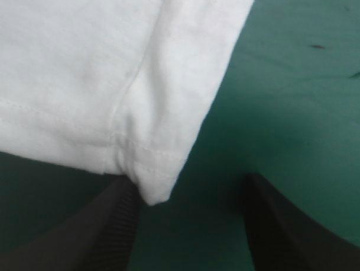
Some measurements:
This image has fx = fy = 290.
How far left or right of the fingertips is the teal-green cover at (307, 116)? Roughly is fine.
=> 4 centimeters to the right.
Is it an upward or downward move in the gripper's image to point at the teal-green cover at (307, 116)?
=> Up.
